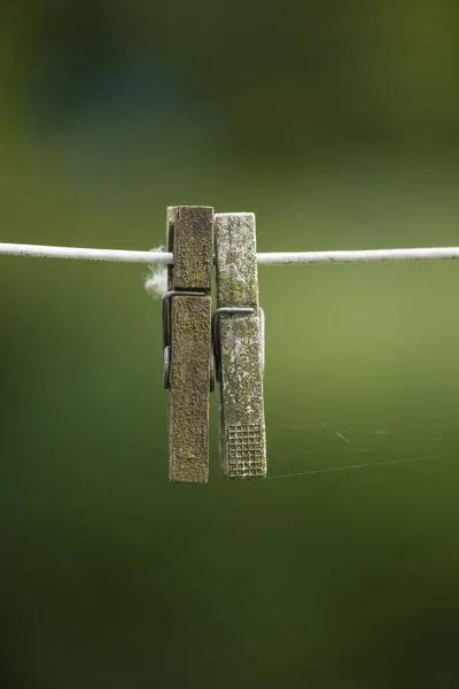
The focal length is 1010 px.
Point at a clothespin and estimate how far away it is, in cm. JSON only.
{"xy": [188, 339], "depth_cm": 26.5}
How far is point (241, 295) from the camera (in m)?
0.268
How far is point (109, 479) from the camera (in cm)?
37.6
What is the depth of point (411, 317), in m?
0.395
